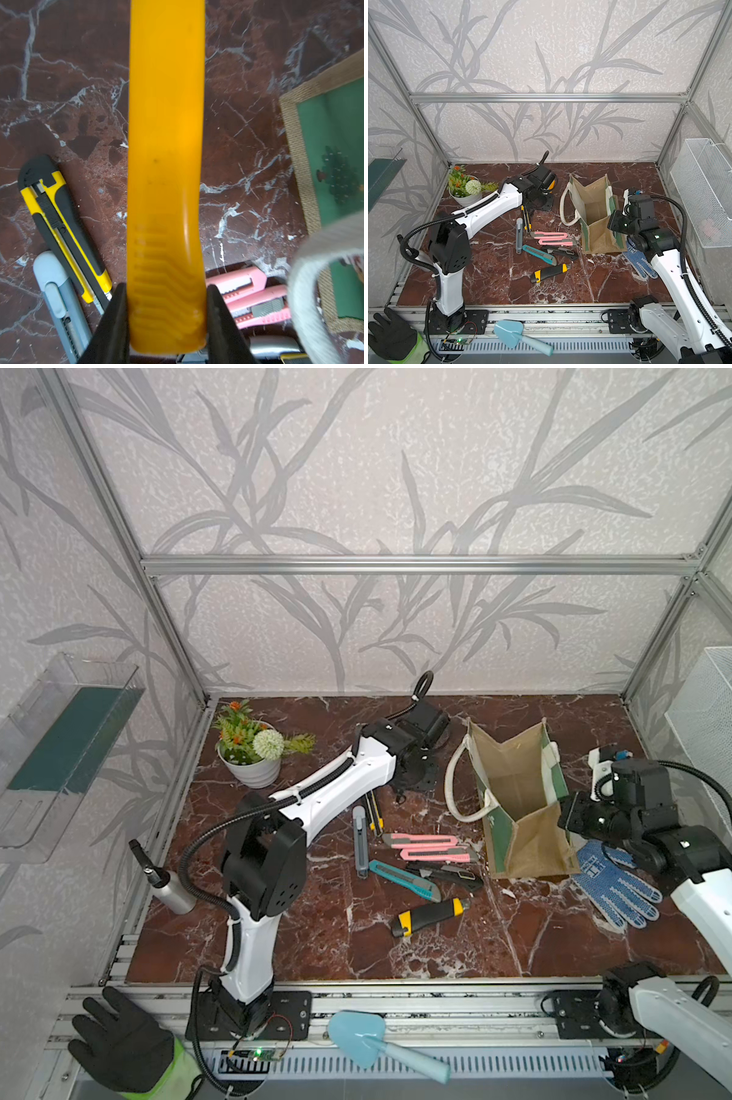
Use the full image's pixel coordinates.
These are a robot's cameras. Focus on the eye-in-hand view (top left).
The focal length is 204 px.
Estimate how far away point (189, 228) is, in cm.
7.4
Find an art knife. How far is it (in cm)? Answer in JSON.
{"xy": [165, 158], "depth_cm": 7.0}
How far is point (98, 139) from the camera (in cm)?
21.0
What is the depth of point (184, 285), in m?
0.076
